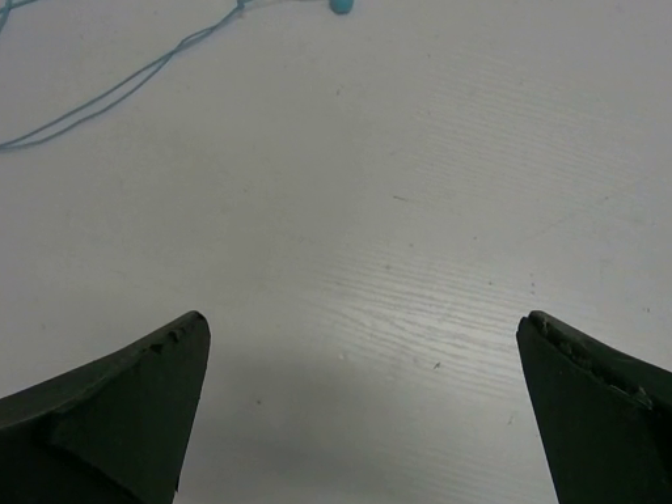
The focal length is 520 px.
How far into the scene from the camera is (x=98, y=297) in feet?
1.036

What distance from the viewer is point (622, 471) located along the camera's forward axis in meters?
0.088

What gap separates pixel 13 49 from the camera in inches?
13.50

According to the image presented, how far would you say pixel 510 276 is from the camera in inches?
12.25

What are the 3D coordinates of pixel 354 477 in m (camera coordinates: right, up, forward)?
(0.010, -0.127, 0.294)

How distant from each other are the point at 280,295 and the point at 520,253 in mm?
148

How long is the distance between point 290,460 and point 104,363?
213 mm

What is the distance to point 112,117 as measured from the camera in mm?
333

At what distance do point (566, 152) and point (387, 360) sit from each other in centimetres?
17.4

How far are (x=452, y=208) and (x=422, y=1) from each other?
14.5 centimetres

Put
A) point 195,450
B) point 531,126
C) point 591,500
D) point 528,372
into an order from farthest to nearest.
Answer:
point 531,126 > point 195,450 > point 528,372 > point 591,500

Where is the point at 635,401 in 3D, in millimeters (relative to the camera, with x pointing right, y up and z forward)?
(49, -25, 83)

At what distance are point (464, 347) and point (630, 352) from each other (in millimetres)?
101

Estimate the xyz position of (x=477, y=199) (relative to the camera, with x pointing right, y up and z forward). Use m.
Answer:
(0.088, 0.033, 0.320)

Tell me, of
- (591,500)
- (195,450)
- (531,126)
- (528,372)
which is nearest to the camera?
(591,500)

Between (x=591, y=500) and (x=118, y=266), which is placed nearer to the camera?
(x=591, y=500)

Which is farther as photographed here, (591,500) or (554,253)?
(554,253)

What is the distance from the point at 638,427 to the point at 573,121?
28.9 centimetres

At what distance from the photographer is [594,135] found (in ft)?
1.062

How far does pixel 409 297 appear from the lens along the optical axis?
0.311 metres

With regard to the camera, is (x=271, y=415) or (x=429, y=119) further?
(x=429, y=119)

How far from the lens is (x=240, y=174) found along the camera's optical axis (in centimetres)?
32.6

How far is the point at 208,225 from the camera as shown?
32.1 centimetres
